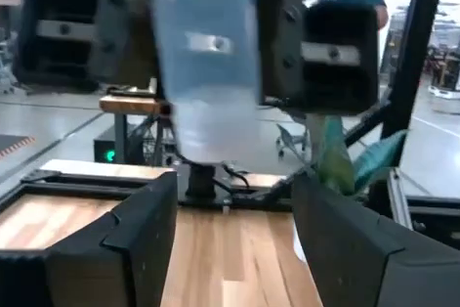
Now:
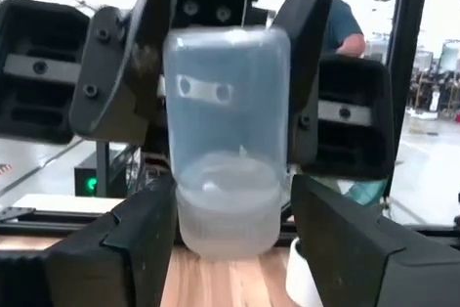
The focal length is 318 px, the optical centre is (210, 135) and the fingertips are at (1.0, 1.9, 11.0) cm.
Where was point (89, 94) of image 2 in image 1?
[104, 46]
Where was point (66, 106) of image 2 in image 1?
[88, 60]
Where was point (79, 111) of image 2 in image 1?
[98, 62]
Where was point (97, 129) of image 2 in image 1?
[113, 76]
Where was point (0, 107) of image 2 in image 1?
[37, 64]
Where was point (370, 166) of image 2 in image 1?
[357, 101]
